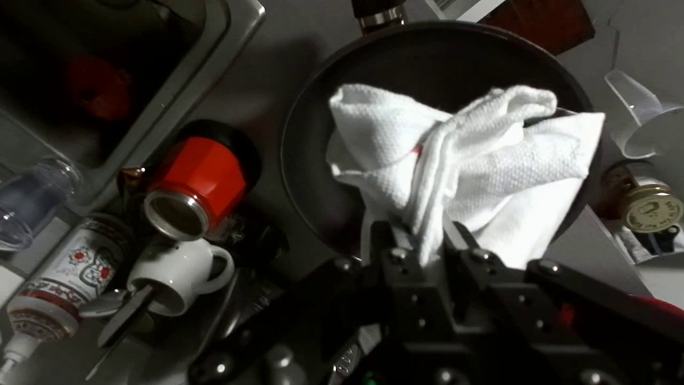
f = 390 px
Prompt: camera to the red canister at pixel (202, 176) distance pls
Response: 43.0 cm

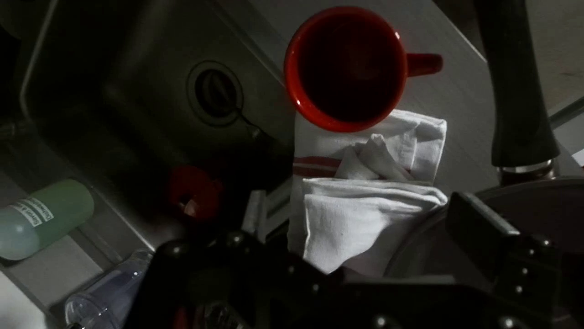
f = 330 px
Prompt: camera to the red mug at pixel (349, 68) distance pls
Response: 28.6 cm

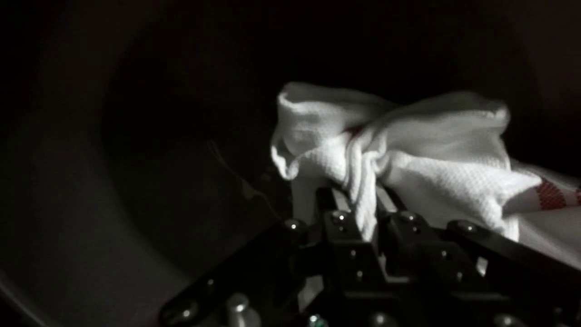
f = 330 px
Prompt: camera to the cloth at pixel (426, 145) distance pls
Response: 15.8 cm

